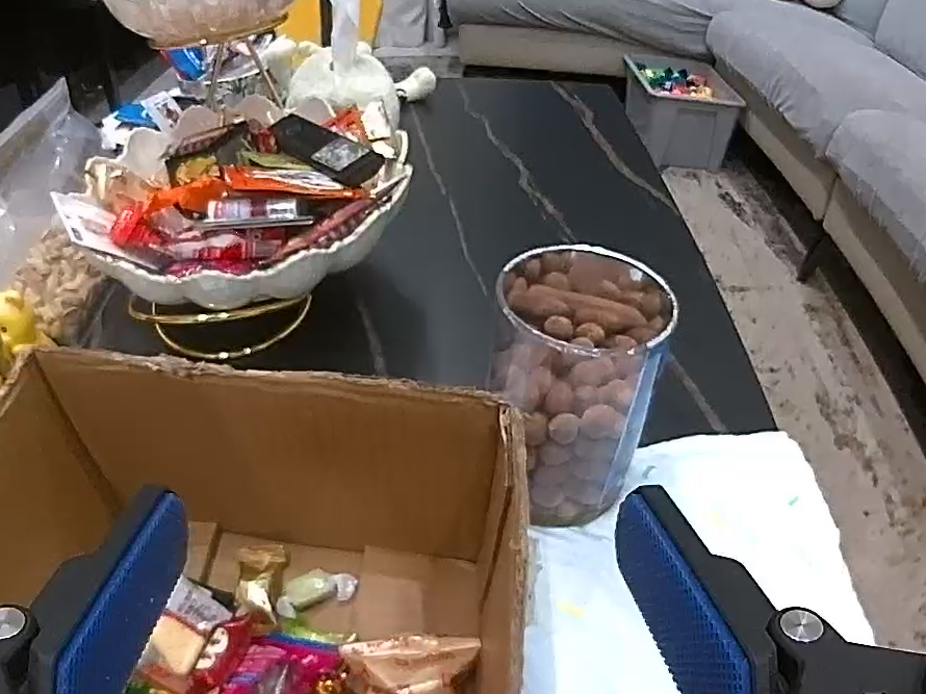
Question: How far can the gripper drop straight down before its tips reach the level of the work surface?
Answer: The drop is 0.233 metres.

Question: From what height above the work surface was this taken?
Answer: It's 0.344 metres up.

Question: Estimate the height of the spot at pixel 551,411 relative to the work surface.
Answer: It's 0.093 metres up.

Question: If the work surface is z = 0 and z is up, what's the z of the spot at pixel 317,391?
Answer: It's 0.148 metres up.

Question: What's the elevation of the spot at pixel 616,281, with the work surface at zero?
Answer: Its height is 0.125 metres.

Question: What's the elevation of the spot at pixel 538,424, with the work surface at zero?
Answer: Its height is 0.082 metres.

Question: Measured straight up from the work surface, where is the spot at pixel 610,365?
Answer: Its height is 0.131 metres.

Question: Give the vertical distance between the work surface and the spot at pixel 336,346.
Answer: It's 0.000 metres up.

